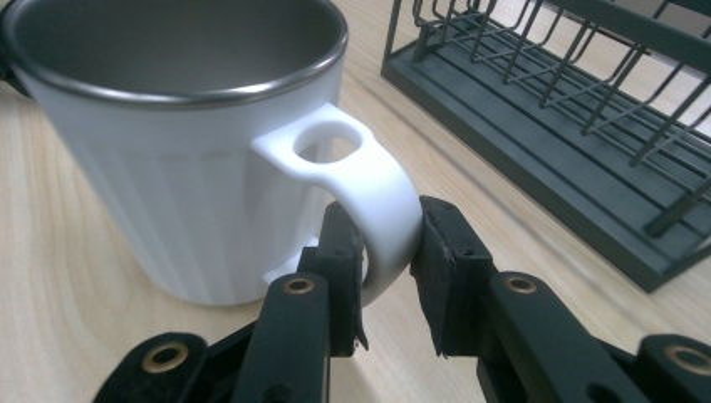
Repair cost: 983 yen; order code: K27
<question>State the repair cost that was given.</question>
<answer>983 yen</answer>
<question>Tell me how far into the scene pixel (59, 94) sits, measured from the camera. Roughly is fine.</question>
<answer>roughly 65 mm</answer>
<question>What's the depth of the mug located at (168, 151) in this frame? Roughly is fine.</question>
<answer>roughly 88 mm</answer>
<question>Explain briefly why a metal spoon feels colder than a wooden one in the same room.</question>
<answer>Metal conducts heat away from your hand faster than wood does.</answer>
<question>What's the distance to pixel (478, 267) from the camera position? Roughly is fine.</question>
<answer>roughly 72 mm</answer>
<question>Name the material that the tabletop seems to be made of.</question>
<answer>Light-coloured wood</answer>
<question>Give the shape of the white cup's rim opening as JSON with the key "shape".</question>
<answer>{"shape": "round"}</answer>
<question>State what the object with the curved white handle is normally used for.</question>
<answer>It is normally used for holding drinks.</answer>
